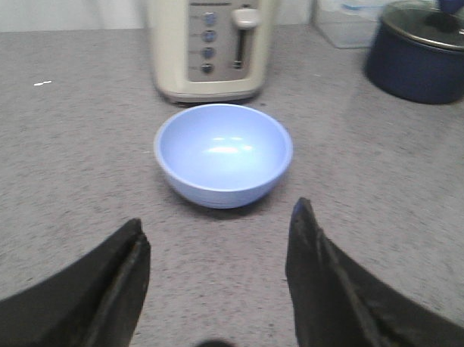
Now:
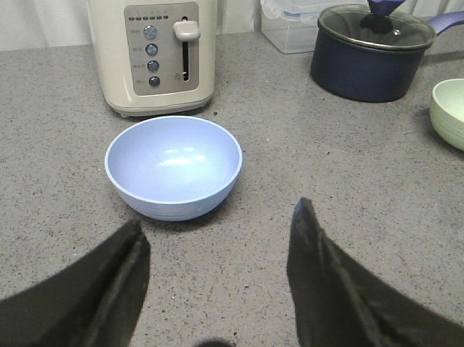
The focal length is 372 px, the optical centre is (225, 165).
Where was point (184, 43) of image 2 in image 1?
[241, 31]
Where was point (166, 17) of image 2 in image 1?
[226, 4]
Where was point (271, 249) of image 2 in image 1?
hidden
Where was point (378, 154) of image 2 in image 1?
[431, 159]
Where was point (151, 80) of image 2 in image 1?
[204, 67]
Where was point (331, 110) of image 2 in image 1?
[384, 109]
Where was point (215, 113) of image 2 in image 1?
[262, 105]
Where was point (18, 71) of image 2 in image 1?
[75, 51]
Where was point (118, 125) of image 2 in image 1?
[166, 110]
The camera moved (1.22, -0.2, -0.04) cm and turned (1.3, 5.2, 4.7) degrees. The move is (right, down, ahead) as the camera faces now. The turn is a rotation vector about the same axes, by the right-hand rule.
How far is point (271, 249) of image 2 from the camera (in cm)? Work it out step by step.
In image 1: hidden, so can't triangulate
Estimated depth: about 35.4 cm
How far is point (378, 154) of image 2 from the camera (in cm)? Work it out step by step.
In image 1: (431, 159)
Lens distortion: small
With the camera's turn undone = (431, 159) rotated by (-1.3, -5.2, -4.7) degrees = (388, 153)
Disparity in x = 388 - 378 = 10 px
Pixels from centre = 388 - 225 = 163 px
Depth = (focal length * move right - pixels from centre * move ahead) / disparity = (372 * 1.22 - 163 * (-0.04)) / 10 = (453.84 - (-6.52)) / 10 = 460.36 / 10 = 46.0 cm
